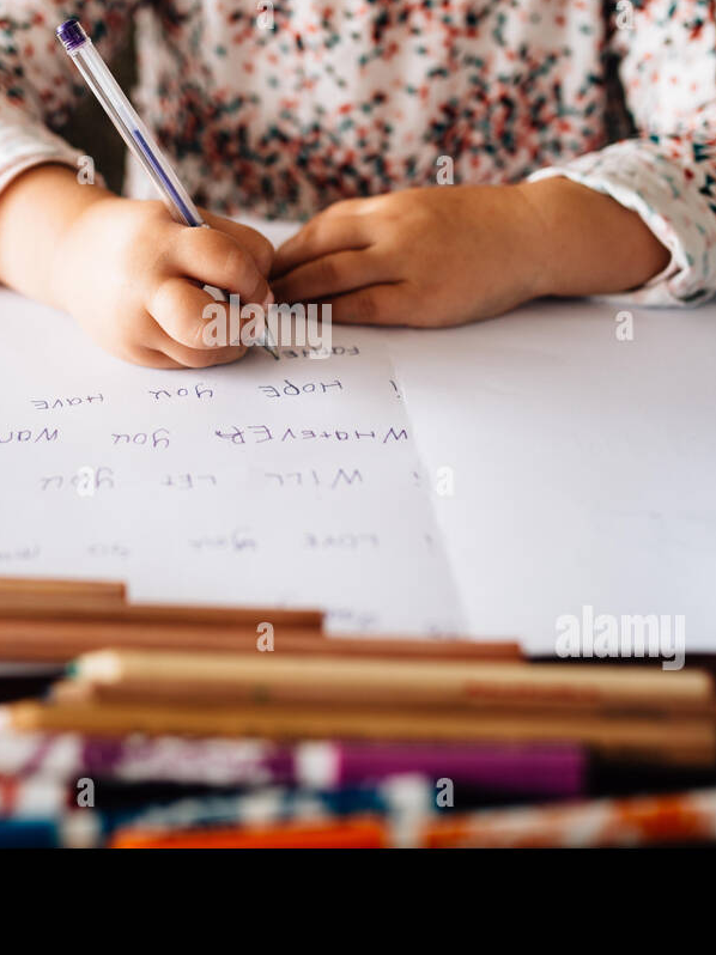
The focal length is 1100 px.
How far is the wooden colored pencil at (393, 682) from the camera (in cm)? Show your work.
Edge pixels: (68, 674), (715, 690)
Real span across the line of sight ≈ 15.1 cm
Span in pixels = √((715 − 68)² + (690 − 674)²) = 647 px
Distance from the camera = focal length × real span / span in pixels = 1100 × 15.1 / 647 = 25.7 cm
